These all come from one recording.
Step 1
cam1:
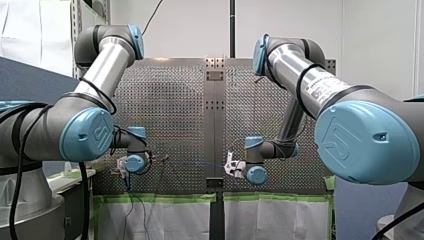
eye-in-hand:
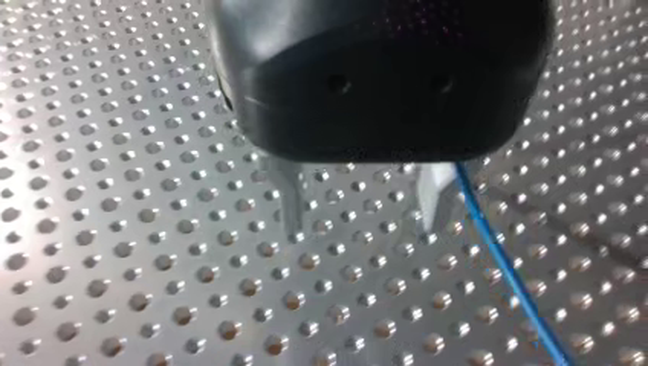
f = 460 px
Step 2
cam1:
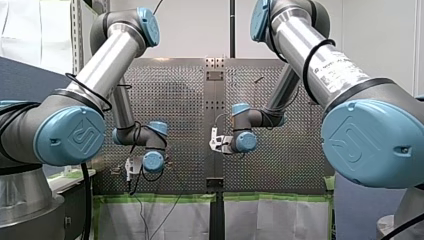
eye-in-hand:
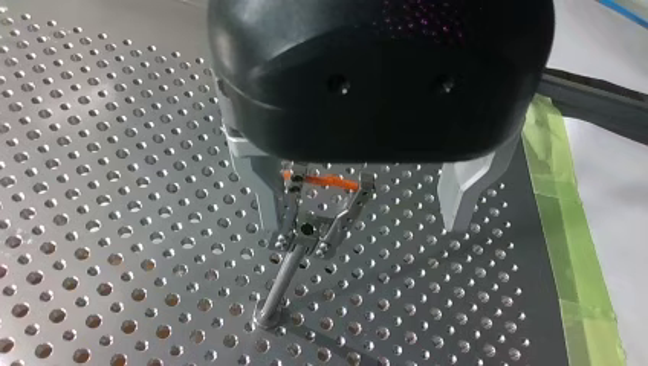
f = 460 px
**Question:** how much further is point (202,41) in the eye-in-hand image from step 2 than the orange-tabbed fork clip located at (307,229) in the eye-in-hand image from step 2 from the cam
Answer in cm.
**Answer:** By about 20.4 cm.

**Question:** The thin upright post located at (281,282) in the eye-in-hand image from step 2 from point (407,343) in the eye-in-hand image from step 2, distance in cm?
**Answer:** Estimated: 11.8 cm.

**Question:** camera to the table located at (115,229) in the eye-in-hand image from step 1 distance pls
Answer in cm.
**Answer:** 21.6 cm, roughly.

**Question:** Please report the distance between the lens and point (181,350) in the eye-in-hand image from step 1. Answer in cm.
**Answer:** Depth: 18.4 cm.

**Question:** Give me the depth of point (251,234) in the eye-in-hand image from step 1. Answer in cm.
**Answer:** The camera is 21.8 cm from point (251,234) in the eye-in-hand image from step 1.

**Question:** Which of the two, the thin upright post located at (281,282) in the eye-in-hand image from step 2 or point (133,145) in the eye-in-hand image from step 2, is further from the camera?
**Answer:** Probably point (133,145) in the eye-in-hand image from step 2.

